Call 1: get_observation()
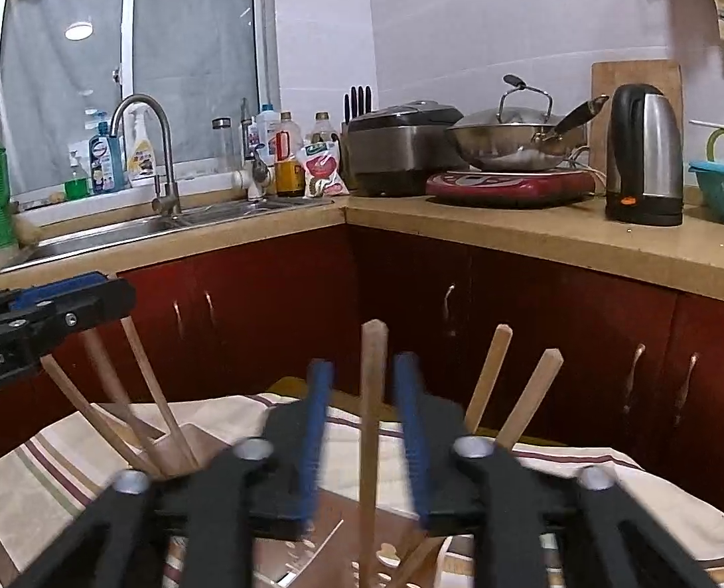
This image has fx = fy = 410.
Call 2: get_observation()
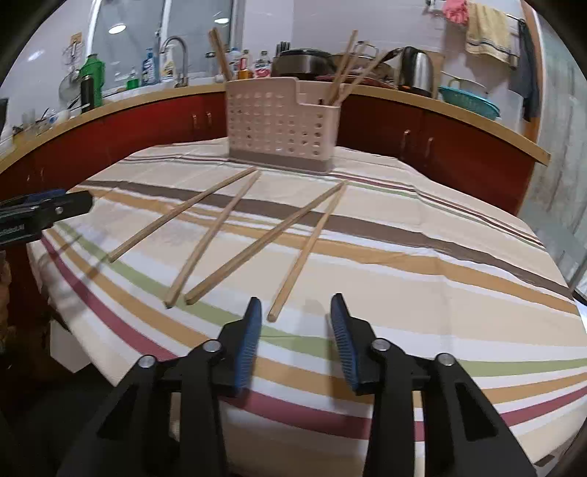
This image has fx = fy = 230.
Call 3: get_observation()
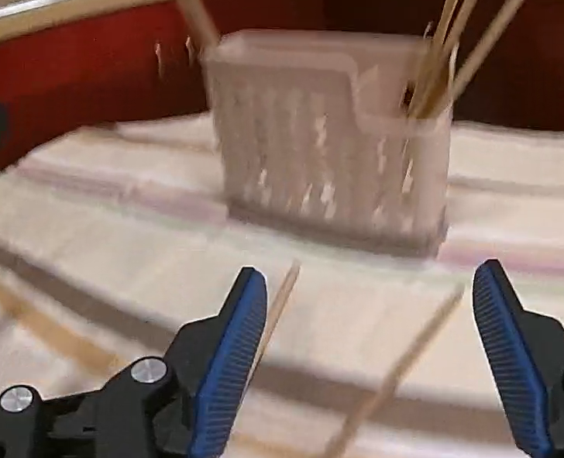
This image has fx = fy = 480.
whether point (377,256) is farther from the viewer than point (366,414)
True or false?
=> True
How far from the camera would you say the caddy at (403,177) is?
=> I'd estimate 30.2 centimeters.
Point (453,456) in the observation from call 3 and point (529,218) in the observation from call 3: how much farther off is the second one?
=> Estimated 15.2 centimeters.
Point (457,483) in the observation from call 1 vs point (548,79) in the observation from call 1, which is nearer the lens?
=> The nearer one is point (457,483) in the observation from call 1.
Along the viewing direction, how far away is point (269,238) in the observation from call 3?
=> About 38.5 centimeters.
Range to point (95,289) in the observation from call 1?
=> It's about 15.4 centimeters away.
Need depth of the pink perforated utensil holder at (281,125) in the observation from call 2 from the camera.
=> About 29.5 centimeters.
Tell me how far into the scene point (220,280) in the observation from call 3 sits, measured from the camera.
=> Around 34.7 centimeters.
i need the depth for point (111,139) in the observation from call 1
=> Depth: 102.6 centimeters.
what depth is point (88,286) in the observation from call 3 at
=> It's 35.6 centimeters away.
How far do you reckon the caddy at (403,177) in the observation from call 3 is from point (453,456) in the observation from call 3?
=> roughly 17.7 centimeters
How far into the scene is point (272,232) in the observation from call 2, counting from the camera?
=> Point (272,232) in the observation from call 2 sits about 19.8 centimeters away.
